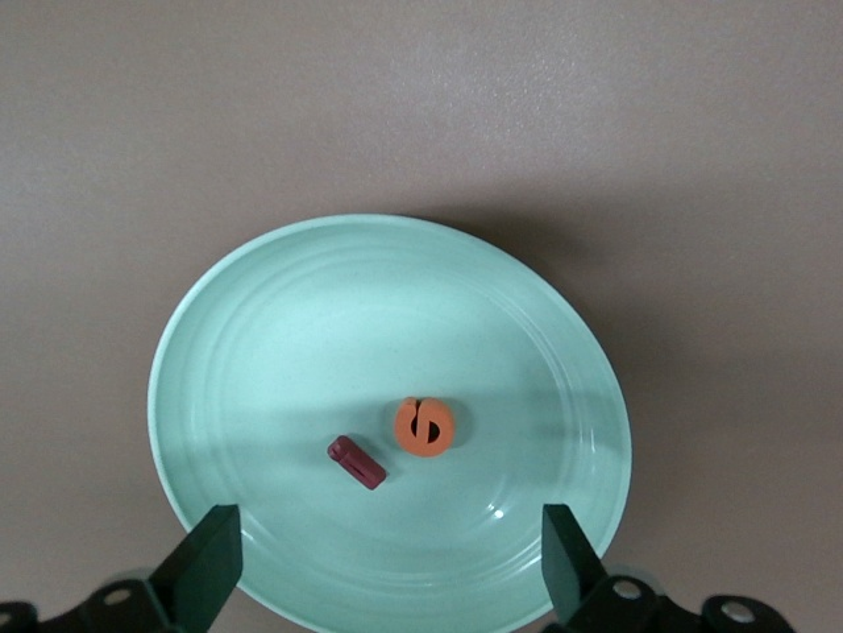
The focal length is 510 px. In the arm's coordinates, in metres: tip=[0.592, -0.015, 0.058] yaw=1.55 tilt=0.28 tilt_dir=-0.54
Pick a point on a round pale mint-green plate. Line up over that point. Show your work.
Round pale mint-green plate: at (335, 317)
Spot straight below the gripper: (419, 427)
Gap right in the picture ≈ -0.036 m
Gap up in the picture ≈ 0.045 m
Picture right, in the arm's axes = (cos(yaw), sin(yaw)) = (cos(1.55), sin(1.55)) = (0.021, 1.000)
Picture up, in the arm's axes = (-sin(yaw), cos(yaw)) = (-1.000, 0.021)
Move = gap right × picture right + gap up × picture up = -0.036 × (0.021, 1.000) + 0.045 × (-1.000, 0.021) = (-0.046, -0.035) m
Goal = tip + move = (0.592, -0.015) + (-0.046, -0.035) = (0.546, -0.050) m
Distance to move = √((-0.046)² + (-0.035)²) = 0.058 m
Lined up to begin with (within 0.02 m)? 0.058 ≥ 0.02, so no
